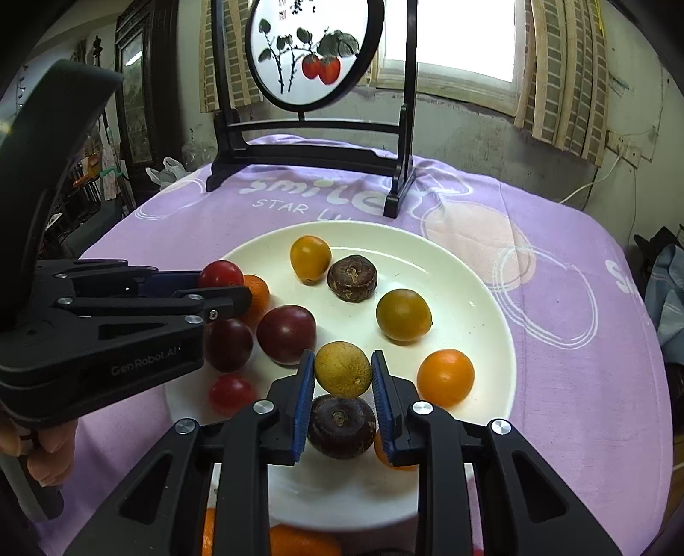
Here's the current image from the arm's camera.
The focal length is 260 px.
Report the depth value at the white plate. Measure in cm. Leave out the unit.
12
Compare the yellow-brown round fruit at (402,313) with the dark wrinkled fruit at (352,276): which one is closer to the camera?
yellow-brown round fruit
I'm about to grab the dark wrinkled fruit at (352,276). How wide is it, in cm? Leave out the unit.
4
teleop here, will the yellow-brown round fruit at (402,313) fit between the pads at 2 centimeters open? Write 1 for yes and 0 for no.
0
